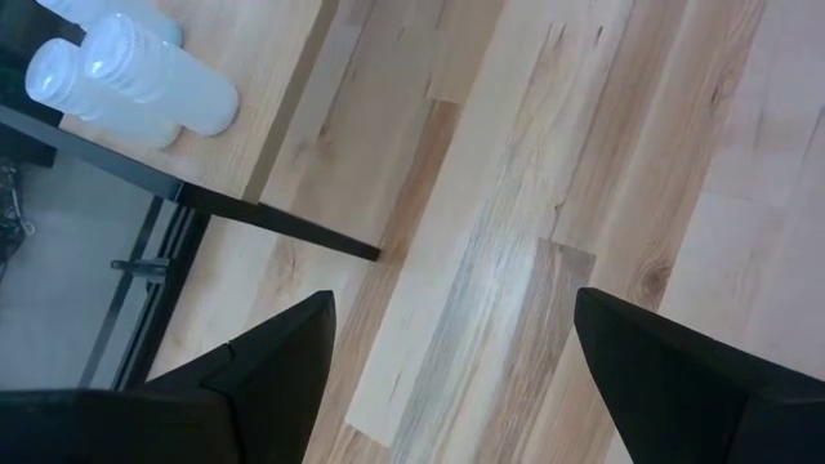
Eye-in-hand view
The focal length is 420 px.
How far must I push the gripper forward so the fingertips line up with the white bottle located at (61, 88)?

About 0.104 m.

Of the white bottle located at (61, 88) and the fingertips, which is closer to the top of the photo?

The white bottle located at (61, 88).

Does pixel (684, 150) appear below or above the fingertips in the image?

Above.

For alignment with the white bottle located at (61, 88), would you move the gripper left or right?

Left.

